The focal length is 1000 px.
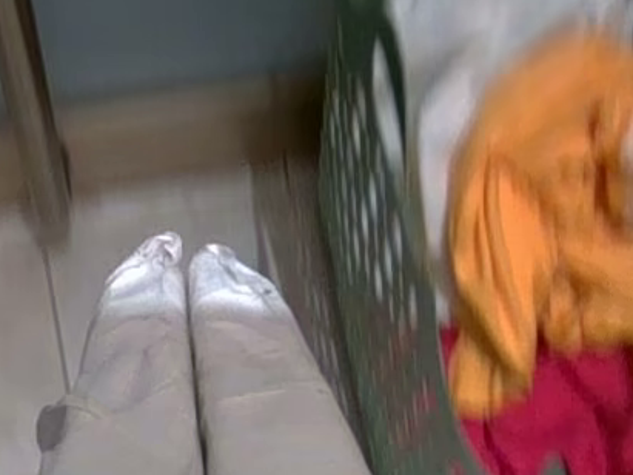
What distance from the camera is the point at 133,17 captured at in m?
0.562

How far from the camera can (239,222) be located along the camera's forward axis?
0.760m

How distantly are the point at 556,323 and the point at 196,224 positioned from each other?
0.856 ft

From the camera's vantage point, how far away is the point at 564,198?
0.671m

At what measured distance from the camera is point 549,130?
0.656m

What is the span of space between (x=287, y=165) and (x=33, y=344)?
0.812ft

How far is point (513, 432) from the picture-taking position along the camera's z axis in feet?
2.384

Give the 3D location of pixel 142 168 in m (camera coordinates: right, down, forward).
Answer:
(-0.121, -0.048, 0.686)

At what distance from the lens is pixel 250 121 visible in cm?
65.6

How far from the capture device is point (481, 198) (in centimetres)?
65.6

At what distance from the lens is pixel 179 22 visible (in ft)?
1.873

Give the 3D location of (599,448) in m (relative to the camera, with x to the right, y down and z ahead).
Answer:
(0.194, 0.149, 0.743)

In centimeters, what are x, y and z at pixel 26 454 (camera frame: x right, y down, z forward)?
(-21.9, 16.3, 72.3)

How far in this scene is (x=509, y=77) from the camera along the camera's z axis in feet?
2.121
